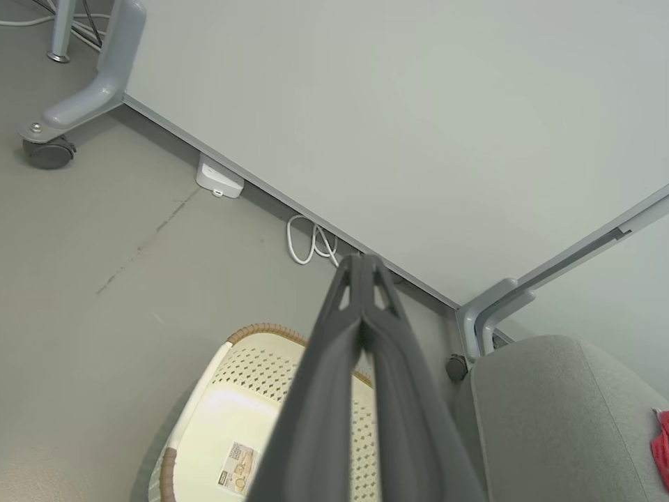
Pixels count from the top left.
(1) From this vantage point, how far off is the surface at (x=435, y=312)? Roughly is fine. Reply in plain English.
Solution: From where the picture was taken, the surface at (x=435, y=312) is about 97 centimeters away.
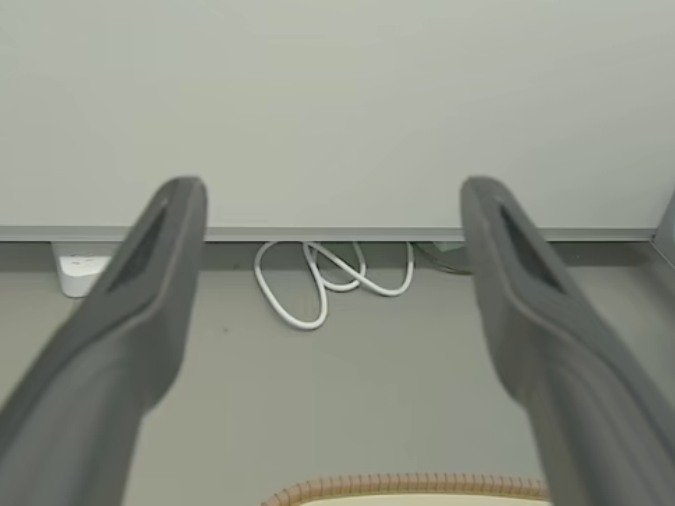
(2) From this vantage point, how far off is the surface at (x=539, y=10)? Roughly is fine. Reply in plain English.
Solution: From where the picture was taken, the surface at (x=539, y=10) is about 65 centimeters away.
